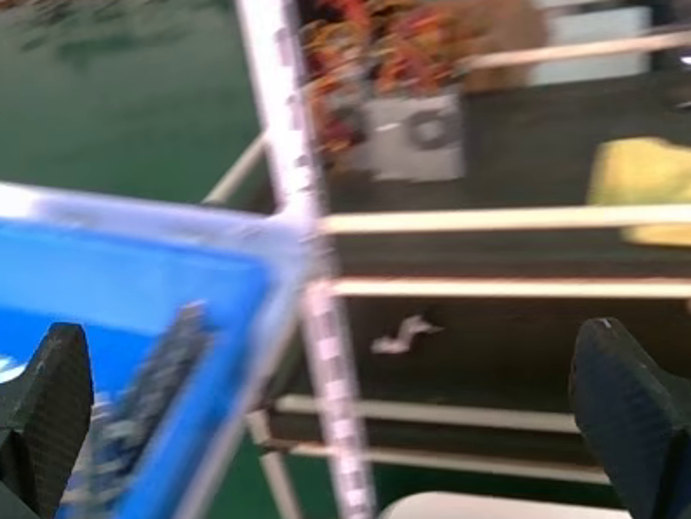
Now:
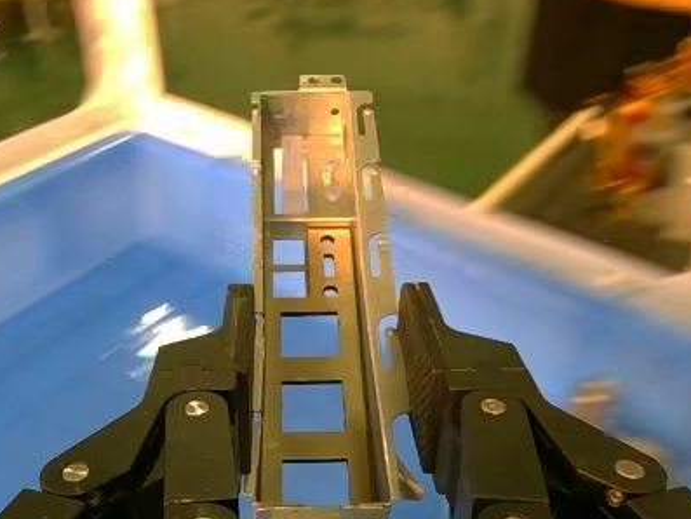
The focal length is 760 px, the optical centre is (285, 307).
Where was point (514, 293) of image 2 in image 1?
[129, 260]
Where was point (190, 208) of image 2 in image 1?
out of view
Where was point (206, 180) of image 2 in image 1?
out of view
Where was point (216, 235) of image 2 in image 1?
out of view
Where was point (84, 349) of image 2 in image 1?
out of view
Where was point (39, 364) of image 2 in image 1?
out of view
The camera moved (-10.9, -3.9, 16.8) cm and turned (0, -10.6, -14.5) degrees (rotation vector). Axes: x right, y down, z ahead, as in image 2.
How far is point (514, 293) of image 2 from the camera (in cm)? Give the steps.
Same point in image 1: (129, 260)
Lens distortion: small
With the camera's turn undone = (129, 260) rotated by (0, 10.6, 14.5) degrees = (287, 242)
Parallax in x = 287 − 514 = -227 px
Pixels from centre = 287 − 285 = 2 px
Depth = (focal length × move right − pixels from centre × move ahead) / parallax = (760 × (-10.9) − 2 × 16.8) / (-227) = (-8284 − 33.6) / (-227) = -8317.6 / (-227) = 36.6 cm
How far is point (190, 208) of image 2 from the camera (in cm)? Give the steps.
Same point in image 1: out of view, so can't triangulate
Depth by eye ≈ 45.8 cm
